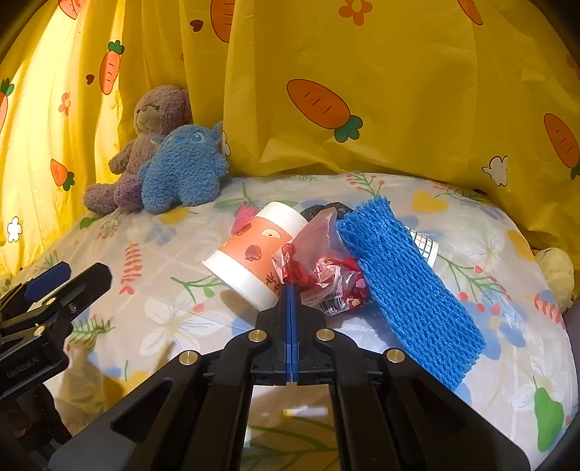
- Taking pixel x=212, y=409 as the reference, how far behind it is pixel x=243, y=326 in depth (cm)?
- ~14 centimetres
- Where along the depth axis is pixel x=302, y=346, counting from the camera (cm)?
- ~8 centimetres
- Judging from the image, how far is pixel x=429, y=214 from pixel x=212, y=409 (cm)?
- ~35 centimetres
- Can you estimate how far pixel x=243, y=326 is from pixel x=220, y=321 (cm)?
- ~2 centimetres
